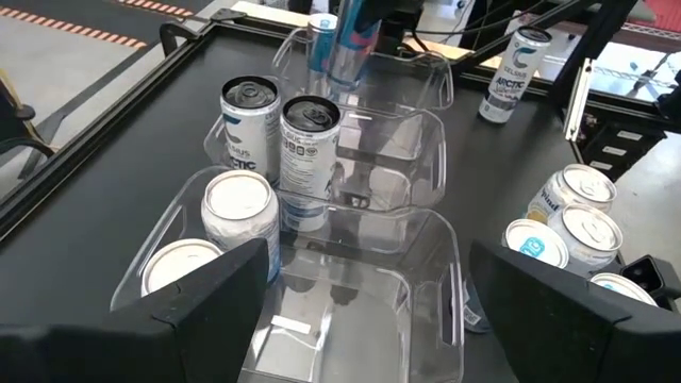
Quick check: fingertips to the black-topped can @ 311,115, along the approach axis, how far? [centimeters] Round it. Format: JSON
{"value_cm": 23}
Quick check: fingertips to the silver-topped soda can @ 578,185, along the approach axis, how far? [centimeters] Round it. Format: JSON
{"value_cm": 24}
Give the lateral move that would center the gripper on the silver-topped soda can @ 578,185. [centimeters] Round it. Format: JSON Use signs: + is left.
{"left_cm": -23}
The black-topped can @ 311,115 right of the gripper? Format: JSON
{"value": false}
